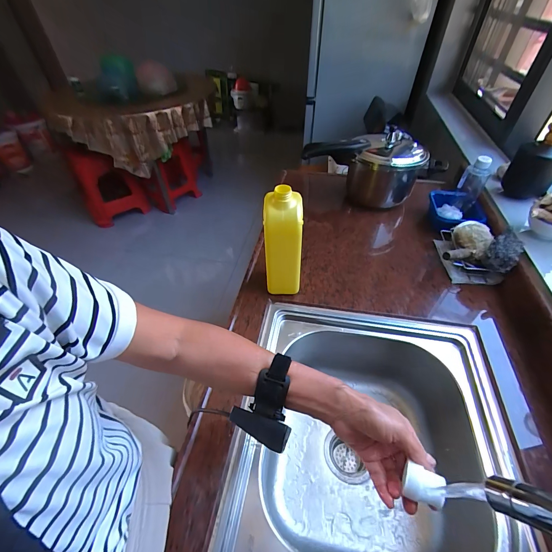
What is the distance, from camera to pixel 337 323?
0.617 metres

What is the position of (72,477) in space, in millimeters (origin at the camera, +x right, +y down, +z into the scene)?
(-147, 146, 206)

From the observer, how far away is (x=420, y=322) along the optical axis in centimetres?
59.6

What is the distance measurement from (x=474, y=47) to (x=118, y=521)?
1.798 meters

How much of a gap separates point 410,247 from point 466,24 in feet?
4.028

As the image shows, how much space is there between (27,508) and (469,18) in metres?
1.905

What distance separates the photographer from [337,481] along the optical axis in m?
0.584

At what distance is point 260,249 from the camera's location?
0.758 m

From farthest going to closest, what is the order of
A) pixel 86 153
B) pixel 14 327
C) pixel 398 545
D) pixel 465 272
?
1. pixel 86 153
2. pixel 465 272
3. pixel 398 545
4. pixel 14 327

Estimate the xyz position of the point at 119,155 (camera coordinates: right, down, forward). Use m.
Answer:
(-1.031, -0.798, 1.881)

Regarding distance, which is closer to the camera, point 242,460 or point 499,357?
point 242,460

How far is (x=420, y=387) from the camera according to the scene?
654 millimetres

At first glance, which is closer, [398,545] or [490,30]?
[398,545]

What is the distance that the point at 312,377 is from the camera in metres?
0.325

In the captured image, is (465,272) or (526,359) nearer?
(526,359)

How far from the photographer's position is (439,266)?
2.292 ft

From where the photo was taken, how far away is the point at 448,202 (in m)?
0.801

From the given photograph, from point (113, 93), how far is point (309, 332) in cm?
240.9

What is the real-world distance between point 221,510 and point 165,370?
0.234m

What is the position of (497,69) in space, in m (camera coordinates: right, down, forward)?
(0.945, -0.882, 1.219)

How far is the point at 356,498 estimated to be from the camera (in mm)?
563

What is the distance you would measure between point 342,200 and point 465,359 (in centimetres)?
59.1

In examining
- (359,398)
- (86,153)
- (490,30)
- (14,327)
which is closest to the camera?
(14,327)
